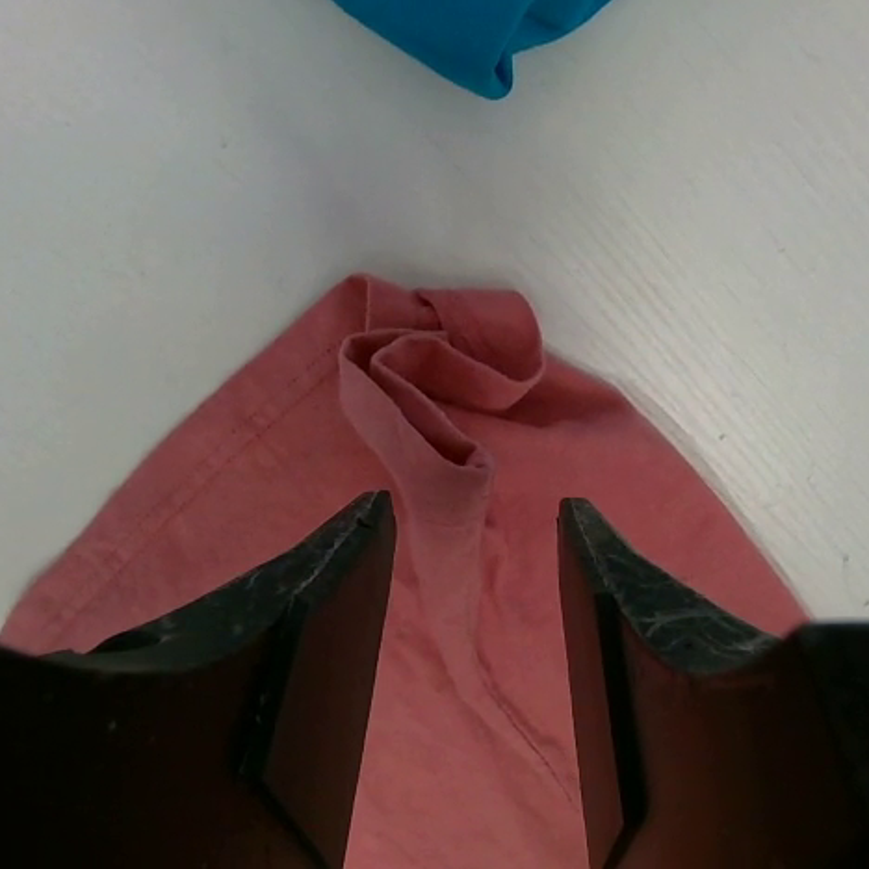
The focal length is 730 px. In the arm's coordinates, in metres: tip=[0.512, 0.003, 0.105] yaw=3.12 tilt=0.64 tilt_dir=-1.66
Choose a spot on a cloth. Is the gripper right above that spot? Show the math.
Cloth: at (452, 730)
Going straight down, the gripper lands at: (471, 475)
Offset right in the picture ~ -0.006 m
Offset up in the picture ~ -0.116 m
Picture right, in the arm's axes = (cos(yaw), sin(yaw)) = (cos(3.12), sin(3.12)) = (-1.000, 0.022)
Picture up, in the arm's axes = (-sin(yaw), cos(yaw)) = (-0.022, -1.000)
Move = offset right * picture right + offset up * picture up = -0.006 * (-1.000, 0.022) + (-0.116) * (-0.022, -1.000) = (0.009, 0.116) m
New position = tip + move = (0.512, 0.003) + (0.009, 0.116) = (0.521, 0.119) m
Length of the move = sqrt(0.009**2 + 0.116**2) = 0.116 m
Lined up (within 0.02 m)? 0.116 >= 0.02, so no
